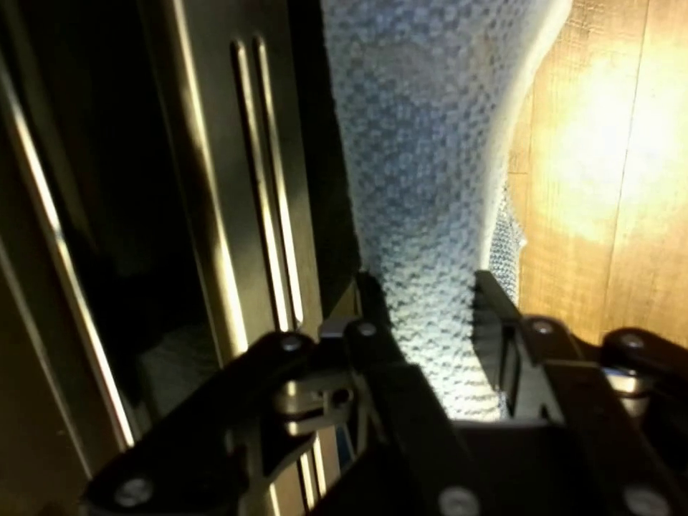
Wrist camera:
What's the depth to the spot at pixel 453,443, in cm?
8.0
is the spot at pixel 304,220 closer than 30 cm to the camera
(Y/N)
Y
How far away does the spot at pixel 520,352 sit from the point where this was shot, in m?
0.122
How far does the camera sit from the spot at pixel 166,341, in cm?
13.4
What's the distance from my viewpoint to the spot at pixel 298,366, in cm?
11.4
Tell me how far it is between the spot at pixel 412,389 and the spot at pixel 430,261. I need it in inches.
2.5
